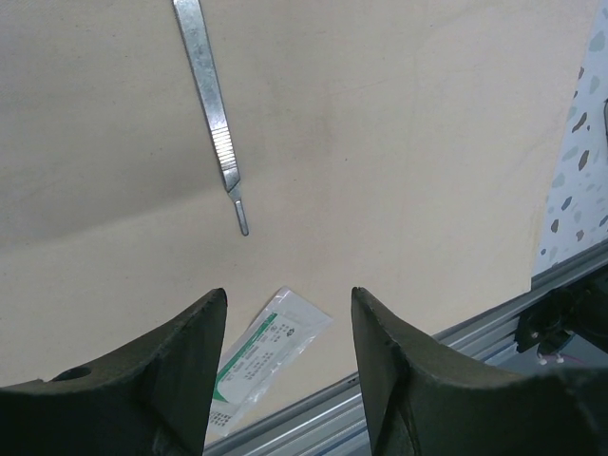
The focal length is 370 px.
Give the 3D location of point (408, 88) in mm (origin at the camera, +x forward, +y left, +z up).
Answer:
(224, -60, 86)

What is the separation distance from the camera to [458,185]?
283 mm

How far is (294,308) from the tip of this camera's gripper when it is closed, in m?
0.118

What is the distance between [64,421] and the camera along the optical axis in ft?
0.156

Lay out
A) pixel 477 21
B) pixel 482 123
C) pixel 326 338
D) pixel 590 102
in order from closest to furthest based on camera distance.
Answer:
1. pixel 477 21
2. pixel 482 123
3. pixel 326 338
4. pixel 590 102

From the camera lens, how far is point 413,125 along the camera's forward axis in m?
0.238

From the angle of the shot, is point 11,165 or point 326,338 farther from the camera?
point 326,338

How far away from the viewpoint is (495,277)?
0.361m

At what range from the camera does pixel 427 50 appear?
218 millimetres

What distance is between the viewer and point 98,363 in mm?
78

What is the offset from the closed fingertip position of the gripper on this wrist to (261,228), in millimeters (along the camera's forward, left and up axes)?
(75, 21, 26)

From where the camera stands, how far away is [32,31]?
139mm

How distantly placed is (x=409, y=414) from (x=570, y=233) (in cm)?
43.5

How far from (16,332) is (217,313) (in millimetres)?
134

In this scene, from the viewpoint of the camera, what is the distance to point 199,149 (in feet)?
0.613

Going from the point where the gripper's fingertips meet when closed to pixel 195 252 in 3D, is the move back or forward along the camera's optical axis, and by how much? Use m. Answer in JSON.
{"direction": "forward", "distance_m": 0.063}

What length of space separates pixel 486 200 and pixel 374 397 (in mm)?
252

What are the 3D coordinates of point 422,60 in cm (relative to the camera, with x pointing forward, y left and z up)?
(21.9, -6.7, 10.2)

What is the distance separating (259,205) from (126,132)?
79mm

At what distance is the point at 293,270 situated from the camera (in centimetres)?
24.9

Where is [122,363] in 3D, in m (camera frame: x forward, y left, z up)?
(0.077, 0.039, -0.028)

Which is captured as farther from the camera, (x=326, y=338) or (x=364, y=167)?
(x=326, y=338)

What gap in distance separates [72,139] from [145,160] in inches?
1.21

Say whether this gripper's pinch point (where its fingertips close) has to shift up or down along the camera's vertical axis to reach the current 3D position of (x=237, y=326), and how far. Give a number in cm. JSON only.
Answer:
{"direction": "down", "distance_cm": 4.0}

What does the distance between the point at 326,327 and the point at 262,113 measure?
170mm

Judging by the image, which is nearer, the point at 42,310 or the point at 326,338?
the point at 42,310

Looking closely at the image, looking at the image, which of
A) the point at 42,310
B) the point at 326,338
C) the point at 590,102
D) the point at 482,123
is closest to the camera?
the point at 42,310
